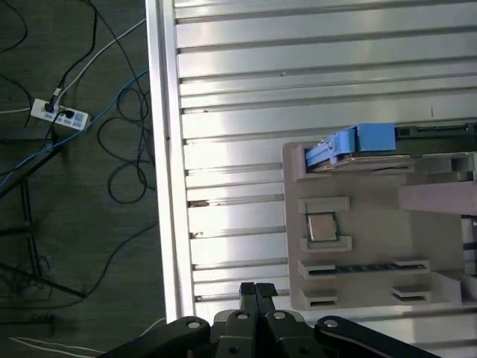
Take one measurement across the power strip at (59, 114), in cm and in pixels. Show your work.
True size ≈ 24.1 cm
Opposite edges: (32, 106), (86, 123)
Size in pixels = sqrt((86 - 32)^2 + (123 - 106)^2) = 57 px
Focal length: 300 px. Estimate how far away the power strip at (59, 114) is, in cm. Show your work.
Distance from the camera = focal length * true size / size in pixels = 300 * 24.1 / 57 = 126.8 cm
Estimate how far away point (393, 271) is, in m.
0.339
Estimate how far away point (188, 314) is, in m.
0.368
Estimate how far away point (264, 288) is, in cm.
15.6
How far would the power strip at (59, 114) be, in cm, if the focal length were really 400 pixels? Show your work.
Distance from the camera = focal length * true size / size in pixels = 400 * 24.1 / 57 = 169.1 cm
